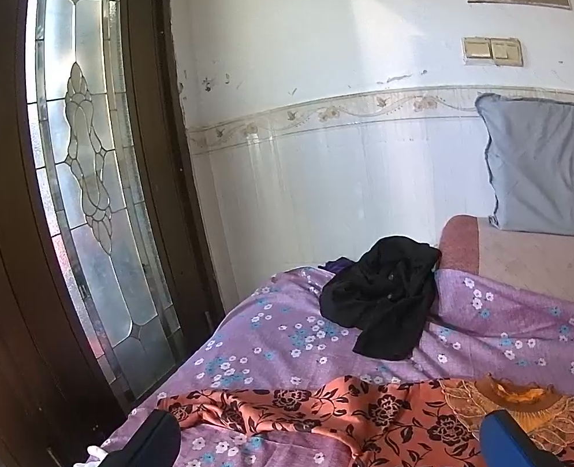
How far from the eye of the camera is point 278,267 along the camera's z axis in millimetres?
1331

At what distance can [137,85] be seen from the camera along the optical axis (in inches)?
40.84

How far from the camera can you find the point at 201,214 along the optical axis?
1293 mm

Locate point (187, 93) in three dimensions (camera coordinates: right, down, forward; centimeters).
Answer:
(-37.6, -53.4, 122.8)

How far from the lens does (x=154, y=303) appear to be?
1.103 metres

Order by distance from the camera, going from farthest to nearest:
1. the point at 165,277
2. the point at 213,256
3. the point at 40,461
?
the point at 213,256
the point at 165,277
the point at 40,461

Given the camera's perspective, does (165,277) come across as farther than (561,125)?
Yes

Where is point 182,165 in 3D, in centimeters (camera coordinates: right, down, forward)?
(-37.0, -25.4, 121.8)

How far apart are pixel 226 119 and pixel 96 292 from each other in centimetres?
73.3

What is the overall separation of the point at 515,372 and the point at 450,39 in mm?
896

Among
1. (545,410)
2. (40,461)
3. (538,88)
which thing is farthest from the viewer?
(538,88)

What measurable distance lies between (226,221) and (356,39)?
812mm

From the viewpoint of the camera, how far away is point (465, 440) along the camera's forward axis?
15.94 inches

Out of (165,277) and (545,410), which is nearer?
(545,410)

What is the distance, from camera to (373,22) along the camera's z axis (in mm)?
934

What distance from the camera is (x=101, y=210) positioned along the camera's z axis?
94.7 centimetres

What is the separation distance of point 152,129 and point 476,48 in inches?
40.29

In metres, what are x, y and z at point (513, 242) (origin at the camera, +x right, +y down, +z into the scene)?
(0.541, -0.002, 0.734)

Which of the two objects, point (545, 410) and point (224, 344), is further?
point (224, 344)

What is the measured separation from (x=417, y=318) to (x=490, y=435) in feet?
2.264

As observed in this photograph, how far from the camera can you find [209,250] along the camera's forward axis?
4.355 ft

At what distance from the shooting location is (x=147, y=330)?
1.066 meters

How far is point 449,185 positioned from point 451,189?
0.011 m
